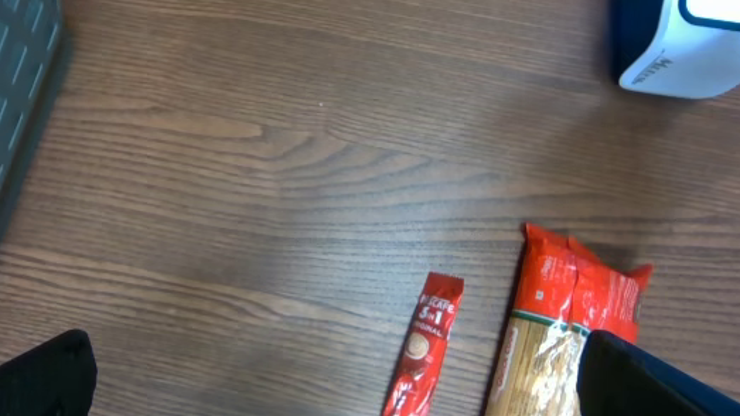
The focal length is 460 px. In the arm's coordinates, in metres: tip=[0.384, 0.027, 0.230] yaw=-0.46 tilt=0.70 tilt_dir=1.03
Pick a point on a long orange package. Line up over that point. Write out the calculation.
Long orange package: pixel (405, 413)
Going straight down, the gripper lands at: (306, 323)
Offset right in the picture ≈ 0.067 m
Offset up in the picture ≈ -0.058 m
Picture right, in the arm's axes = (cos(yaw), sin(yaw)) = (cos(-0.46), sin(-0.46)) = (0.896, -0.444)
Picture up, in the arm's axes = (-sin(yaw), cos(yaw)) = (0.444, 0.896)
Move = offset right × picture right + offset up × picture up = 0.067 × (0.896, -0.444) + (-0.058) × (0.444, 0.896) = (0.034, -0.082) m
New position = tip + move = (0.384, 0.027) + (0.034, -0.082) = (0.418, -0.055) m
Length of the move = √(0.034² + (-0.082)²) = 0.089 m
Lined up already (within 0.02 m)? 0.089 ≥ 0.02, so no
